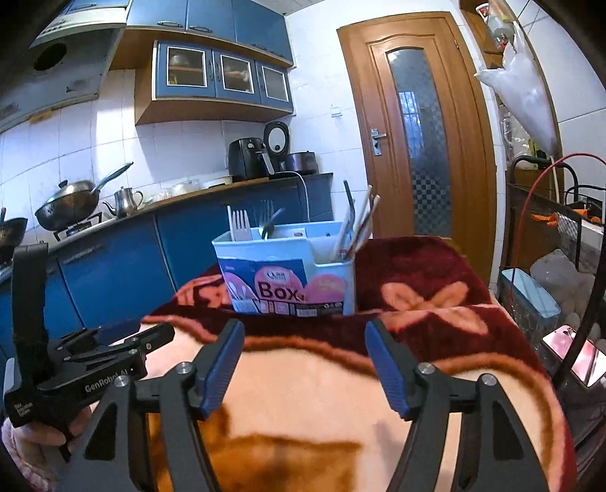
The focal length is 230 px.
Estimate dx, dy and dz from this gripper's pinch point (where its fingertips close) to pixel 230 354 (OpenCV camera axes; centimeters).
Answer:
(-3.4, 0.4, -3.6)

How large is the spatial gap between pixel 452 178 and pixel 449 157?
0.13m

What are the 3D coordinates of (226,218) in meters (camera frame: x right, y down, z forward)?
(-0.322, -0.186, 0.922)

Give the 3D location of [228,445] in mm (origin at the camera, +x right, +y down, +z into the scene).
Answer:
(-59, 144, 134)

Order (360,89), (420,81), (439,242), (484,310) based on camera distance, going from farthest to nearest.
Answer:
1. (360,89)
2. (420,81)
3. (439,242)
4. (484,310)

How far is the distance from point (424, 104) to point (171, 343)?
1.61m

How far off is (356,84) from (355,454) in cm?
172.2

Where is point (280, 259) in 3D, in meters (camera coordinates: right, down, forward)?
(-0.027, -0.004, 0.264)

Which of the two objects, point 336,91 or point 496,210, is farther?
point 336,91

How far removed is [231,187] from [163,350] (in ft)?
2.60

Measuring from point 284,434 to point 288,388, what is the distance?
0.05 m

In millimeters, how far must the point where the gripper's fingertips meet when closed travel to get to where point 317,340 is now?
135

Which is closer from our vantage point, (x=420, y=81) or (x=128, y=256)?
(x=128, y=256)

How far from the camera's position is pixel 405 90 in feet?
3.44

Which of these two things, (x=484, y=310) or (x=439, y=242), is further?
(x=439, y=242)

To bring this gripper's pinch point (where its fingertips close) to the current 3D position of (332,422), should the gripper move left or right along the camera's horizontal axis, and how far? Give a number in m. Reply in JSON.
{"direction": "right", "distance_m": 0.022}

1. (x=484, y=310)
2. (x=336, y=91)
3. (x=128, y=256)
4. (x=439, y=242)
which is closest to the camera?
(x=484, y=310)

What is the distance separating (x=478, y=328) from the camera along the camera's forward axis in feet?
0.67

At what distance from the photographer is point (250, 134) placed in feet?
5.13

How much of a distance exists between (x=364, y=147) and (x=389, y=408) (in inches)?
59.81

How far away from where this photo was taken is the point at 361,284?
1.199 ft

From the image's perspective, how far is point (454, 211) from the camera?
3.923ft

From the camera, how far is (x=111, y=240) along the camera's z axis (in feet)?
1.78

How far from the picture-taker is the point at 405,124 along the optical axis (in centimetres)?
115.4

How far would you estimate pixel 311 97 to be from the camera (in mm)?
1403

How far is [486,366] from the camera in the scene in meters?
0.15

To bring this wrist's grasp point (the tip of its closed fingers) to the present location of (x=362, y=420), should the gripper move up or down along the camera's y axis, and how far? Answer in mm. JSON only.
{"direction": "down", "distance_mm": 87}
